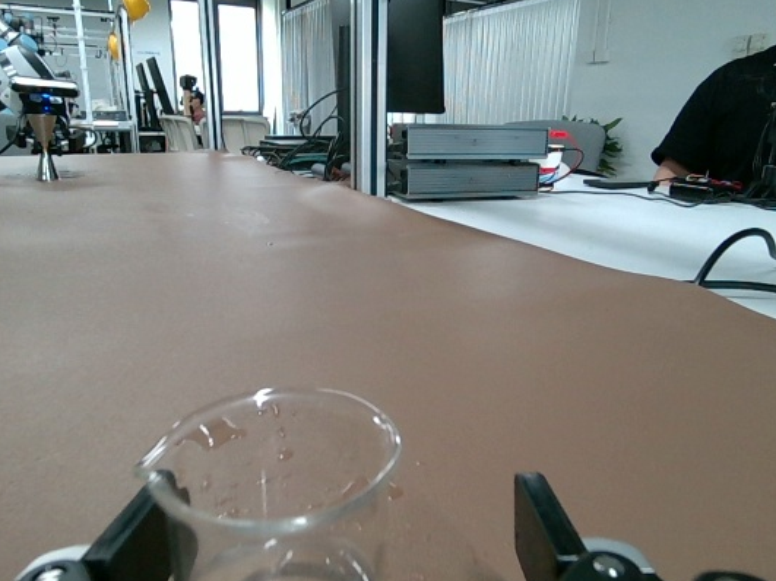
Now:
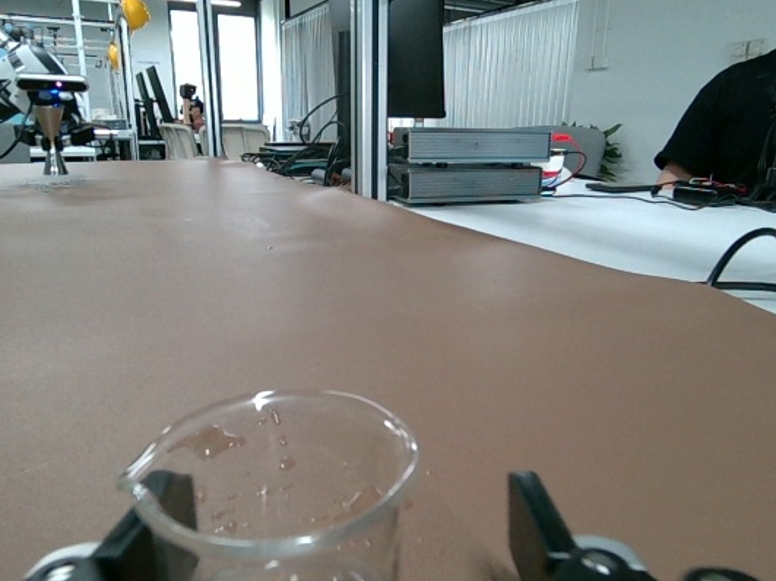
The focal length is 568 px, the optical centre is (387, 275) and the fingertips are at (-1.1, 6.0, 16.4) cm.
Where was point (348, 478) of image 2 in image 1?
[341, 468]
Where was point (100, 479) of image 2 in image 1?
[110, 468]
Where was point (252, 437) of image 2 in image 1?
[252, 429]
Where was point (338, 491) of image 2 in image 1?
[332, 480]
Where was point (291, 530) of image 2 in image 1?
[289, 513]
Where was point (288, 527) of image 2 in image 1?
[286, 512]
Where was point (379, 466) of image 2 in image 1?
[368, 457]
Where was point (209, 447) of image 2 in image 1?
[213, 438]
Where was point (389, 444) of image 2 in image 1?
[376, 437]
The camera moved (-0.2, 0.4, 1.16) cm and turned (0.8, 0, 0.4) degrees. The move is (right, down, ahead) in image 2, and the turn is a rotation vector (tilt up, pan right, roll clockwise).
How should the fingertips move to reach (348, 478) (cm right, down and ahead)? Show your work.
Same point in image 1: (341, 468)
Lens distortion: small
Without the rotation = (341, 468) rotated by (-0.8, 0, -0.4) degrees = (342, 477)
Shift in x = 342 - 348 = -6 px, too small to triangulate
Depth by eye ~ 17.7 cm
Right of the camera = (x - centre x) * depth / focal length = (348 - 387) * 17.7 / 568 = -1.2 cm
Down from the camera = (y - centre y) * depth / focal length = (478 - 275) * 17.7 / 568 = 6.3 cm
Offset = (right, down, depth) - fingertips = (-1.2, 6.3, 17.7) - (-1.1, 6.0, 16.4) = (-0.1, 0.3, 1.3) cm
Between the fingers? maybe
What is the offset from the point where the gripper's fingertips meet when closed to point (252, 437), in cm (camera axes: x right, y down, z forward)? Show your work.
Same point in image 1: (252, 429)
Lens distortion: small
Without the rotation = (252, 429) rotated by (-0.8, 0, -0.4) degrees = (253, 438)
Shift in x = 253 - 252 = 1 px, too small to triangulate
Depth by eye ~ 17.1 cm
Right of the camera = (x - centre x) * depth / focal length = (252 - 387) * 17.1 / 568 = -4.1 cm
Down from the camera = (y - centre y) * depth / focal length = (437 - 275) * 17.1 / 568 = 4.9 cm
Offset = (right, down, depth) - fingertips = (-4.1, 4.9, 17.1) - (-1.1, 6.0, 16.4) = (-3.0, -1.1, 0.7) cm
Between the fingers? maybe
